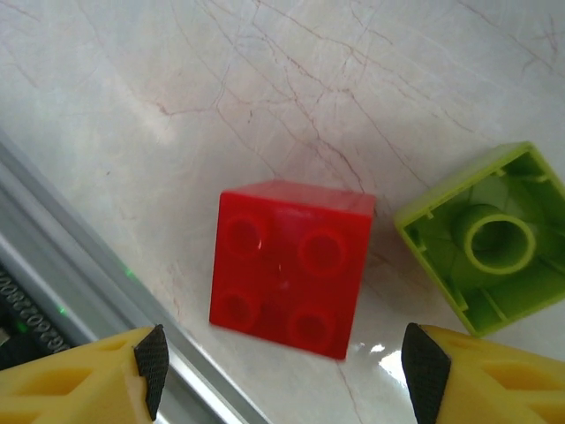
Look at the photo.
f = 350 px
Tell me the distance from the viewpoint to the point at (355, 58). (Unit: centimeters) Round it. Answer: Roughly 10 centimeters.
What's the distance to the red two-by-two brick at (291, 265) from the camera position? (Unit: centimeters) Round it. Answer: I'd estimate 7 centimeters.
In this image, which is closer: the upturned lime brick at (490, 238) or the point at (513, 371)? Answer: It's the point at (513, 371).
Please report the distance between the lens and the point at (544, 381). (Unit: centimeters) Round it. Answer: About 6 centimeters.
Estimate how far the red two-by-two brick at (291, 265) lies from the upturned lime brick at (490, 238) in the physical scene. (Unit: centimeters) Round it. Answer: They're about 6 centimeters apart.
Could you estimate how far the point at (237, 312) is from the camera? (Unit: centimeters) Round it. Answer: Looks like 7 centimeters.
